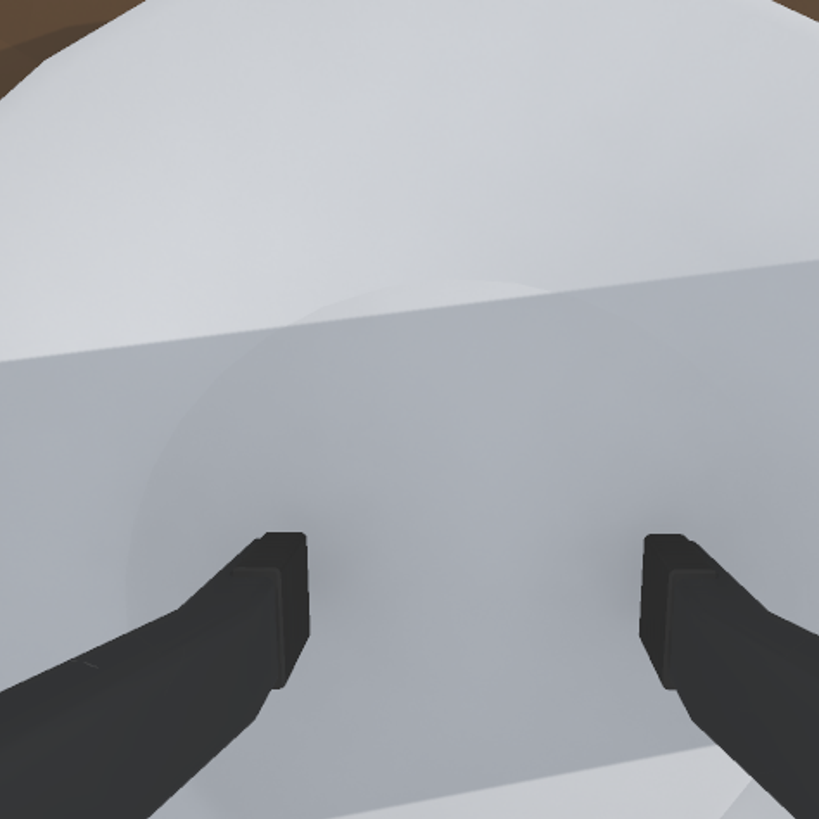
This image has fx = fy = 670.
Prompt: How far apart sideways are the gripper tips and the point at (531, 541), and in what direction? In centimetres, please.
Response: right: 1.2 cm

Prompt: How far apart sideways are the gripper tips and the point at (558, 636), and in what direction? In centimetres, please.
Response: right: 1.8 cm

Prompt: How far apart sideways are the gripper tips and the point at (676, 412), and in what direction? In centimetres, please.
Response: right: 4.1 cm

